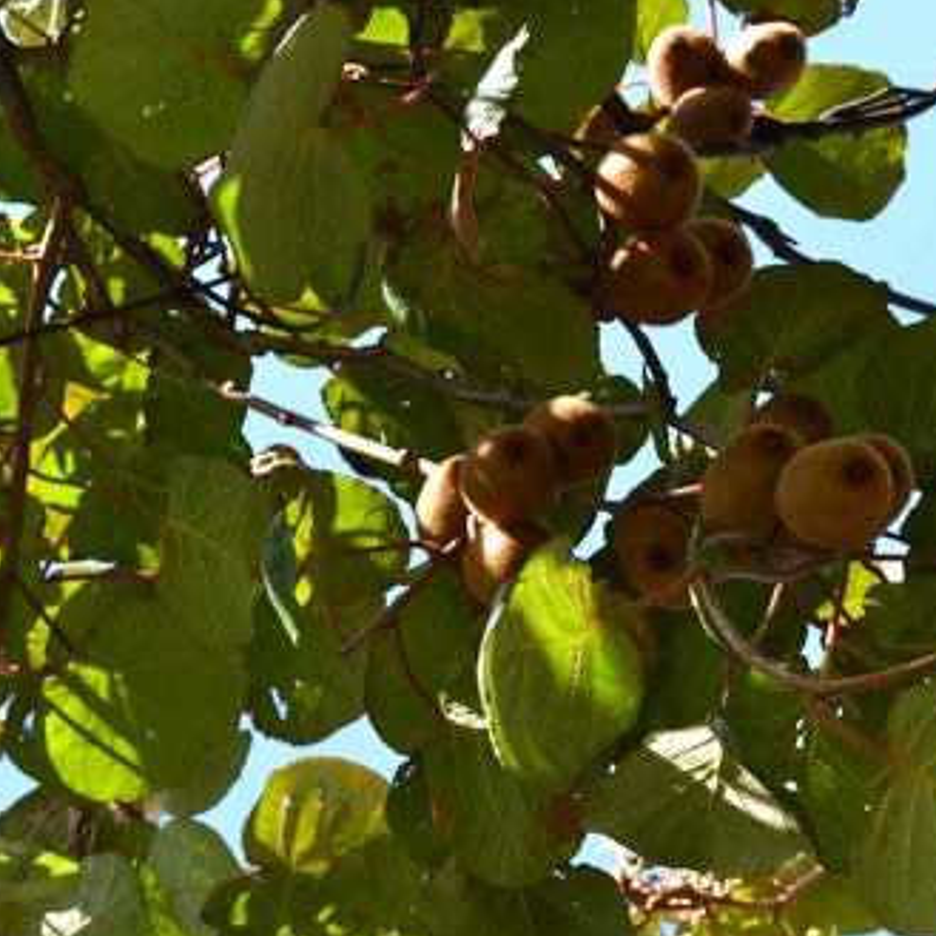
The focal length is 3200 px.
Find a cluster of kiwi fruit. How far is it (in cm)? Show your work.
Location: (675, 177)
Edge pixels: (641, 322), (743, 29)
Span in the image = √((743 − 641)² + (322 − 29)²) = 310 px
Real span ≈ 14.7 cm
Distance = focal length × real span / span in the image = 3200 × 14.7 / 310 = 151.7 cm
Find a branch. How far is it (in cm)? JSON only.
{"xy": [7, 559], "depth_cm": 160.7}
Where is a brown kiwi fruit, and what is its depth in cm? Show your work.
Location: (835, 496)
Edge pixels: (775, 499), (891, 490)
Span in the image = √((891 − 775)² + (499 − 490)²) = 116 px
Real span ≈ 4.7 cm
Distance = focal length × real span / span in the image = 3200 × 4.7 / 116 = 129.7 cm
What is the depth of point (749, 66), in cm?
170.3
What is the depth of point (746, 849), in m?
1.419
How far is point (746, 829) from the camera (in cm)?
141.9
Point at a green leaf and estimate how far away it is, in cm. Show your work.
Location: (297, 172)
Edge pixels: (291, 302), (308, 12)
Span in the image = √((308 − 291)² + (302 − 12)²) = 290 px
Real span ≈ 12.7 cm
Distance = focal length × real span / span in the image = 3200 × 12.7 / 290 = 140.1 cm
